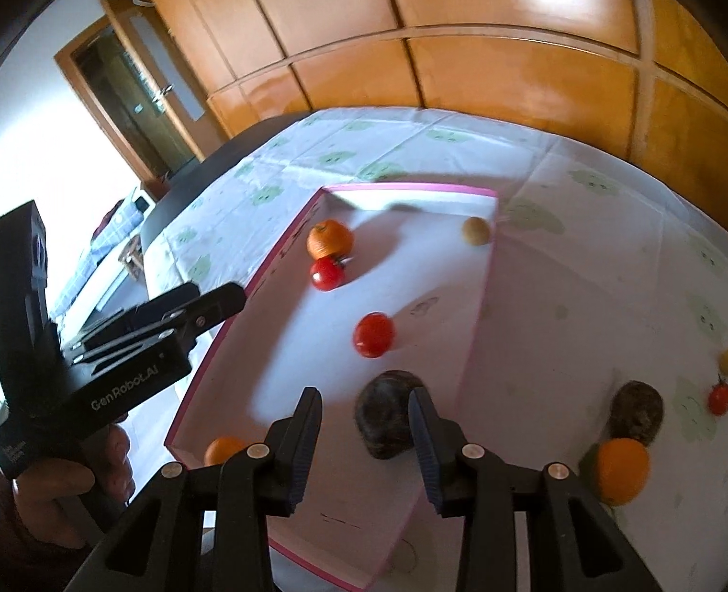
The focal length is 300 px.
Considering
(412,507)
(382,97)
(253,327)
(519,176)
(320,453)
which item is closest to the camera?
(412,507)

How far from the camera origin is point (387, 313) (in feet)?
0.711

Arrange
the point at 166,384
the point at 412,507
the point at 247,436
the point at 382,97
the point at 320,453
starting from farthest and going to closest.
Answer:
the point at 382,97 → the point at 247,436 → the point at 320,453 → the point at 412,507 → the point at 166,384

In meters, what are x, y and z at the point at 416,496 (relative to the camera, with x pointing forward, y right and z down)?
(0.138, 0.030, 0.114)

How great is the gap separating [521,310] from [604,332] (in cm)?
6.8

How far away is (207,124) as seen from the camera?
1.618 metres

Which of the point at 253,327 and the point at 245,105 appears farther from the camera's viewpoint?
the point at 245,105

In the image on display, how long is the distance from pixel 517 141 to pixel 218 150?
804 mm

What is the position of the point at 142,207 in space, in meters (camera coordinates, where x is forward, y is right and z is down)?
(1.533, -1.504, -0.637)

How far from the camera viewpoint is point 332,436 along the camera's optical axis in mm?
174

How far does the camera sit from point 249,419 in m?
0.197

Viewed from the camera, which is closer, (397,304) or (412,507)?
(412,507)

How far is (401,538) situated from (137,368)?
161 millimetres

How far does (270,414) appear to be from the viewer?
196 millimetres

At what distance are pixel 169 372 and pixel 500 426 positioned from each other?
175mm

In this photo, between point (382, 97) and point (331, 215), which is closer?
point (331, 215)

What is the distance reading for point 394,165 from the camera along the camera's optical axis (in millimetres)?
338

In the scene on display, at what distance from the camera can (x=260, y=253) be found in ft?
1.045

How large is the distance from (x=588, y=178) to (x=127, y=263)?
2.174 metres

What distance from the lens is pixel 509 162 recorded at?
0.287m

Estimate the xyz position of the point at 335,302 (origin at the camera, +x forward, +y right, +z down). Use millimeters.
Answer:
(237, -23, 6)

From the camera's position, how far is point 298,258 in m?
0.282

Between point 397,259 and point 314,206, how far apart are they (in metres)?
0.115
